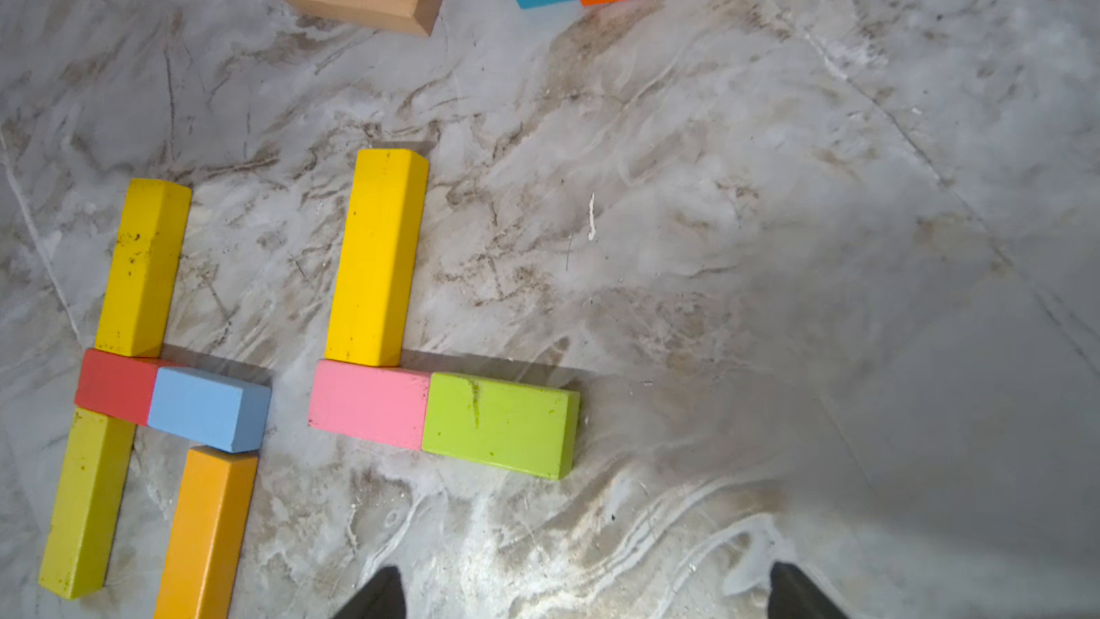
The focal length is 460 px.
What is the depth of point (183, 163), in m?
0.27
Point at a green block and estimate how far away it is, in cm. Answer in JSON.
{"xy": [491, 422], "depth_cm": 17.7}
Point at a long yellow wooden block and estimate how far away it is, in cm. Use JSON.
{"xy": [143, 271], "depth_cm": 24.5}
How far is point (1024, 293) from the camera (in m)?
0.15
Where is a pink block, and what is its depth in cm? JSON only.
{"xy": [367, 402], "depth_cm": 19.4}
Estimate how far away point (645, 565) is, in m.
0.17
